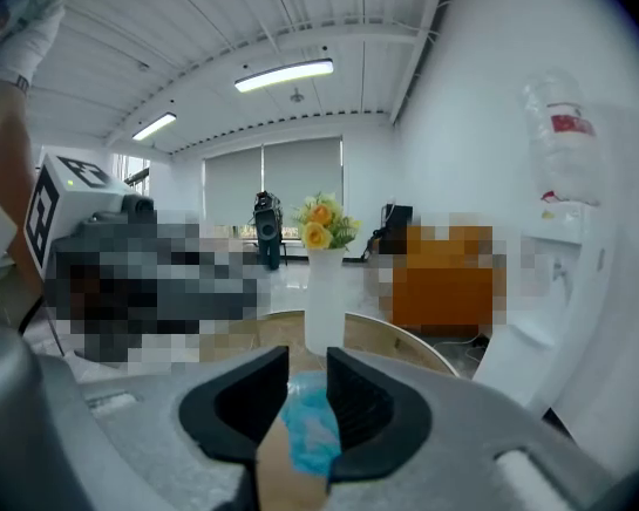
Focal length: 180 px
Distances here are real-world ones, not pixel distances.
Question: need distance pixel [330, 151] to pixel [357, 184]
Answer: 93.2 cm.

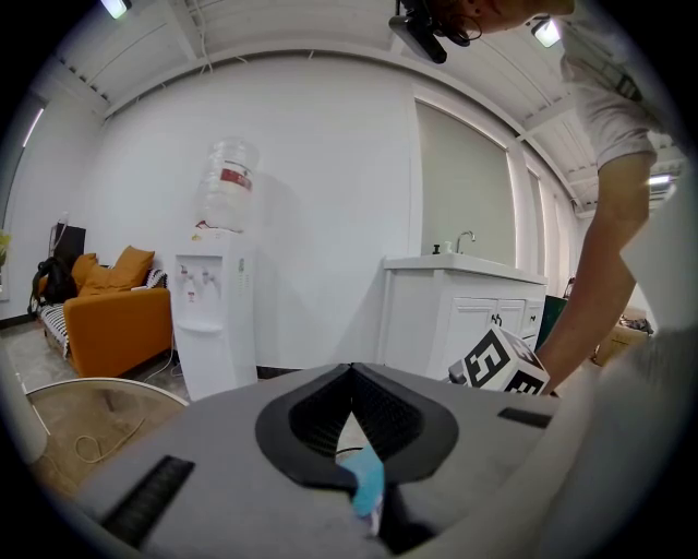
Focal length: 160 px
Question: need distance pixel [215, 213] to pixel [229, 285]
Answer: 33.9 cm.

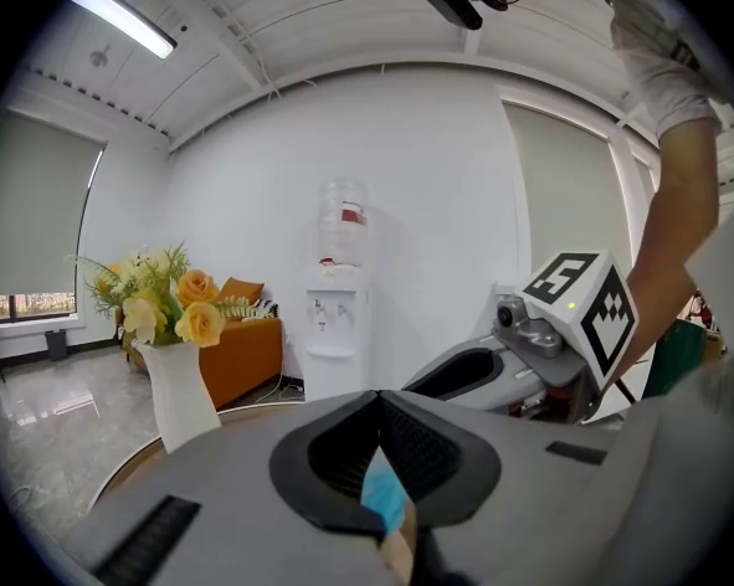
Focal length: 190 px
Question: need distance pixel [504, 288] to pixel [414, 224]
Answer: 64.3 cm.

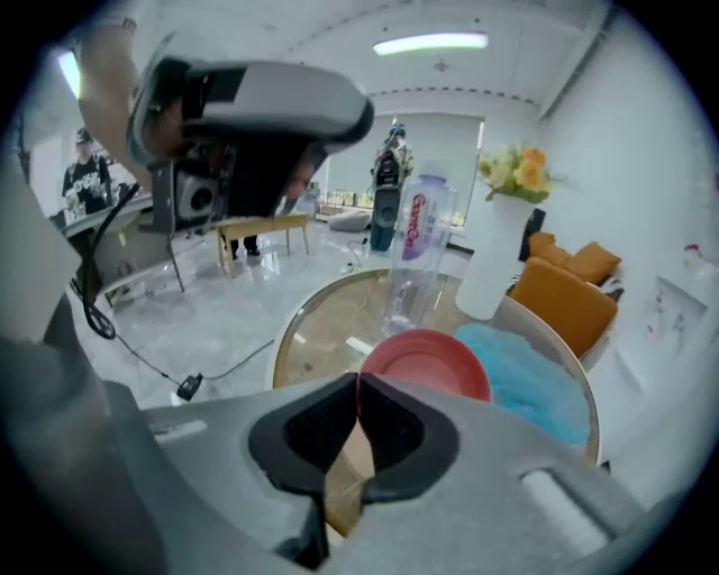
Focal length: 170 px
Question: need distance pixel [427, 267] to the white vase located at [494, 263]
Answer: 20.1 cm.

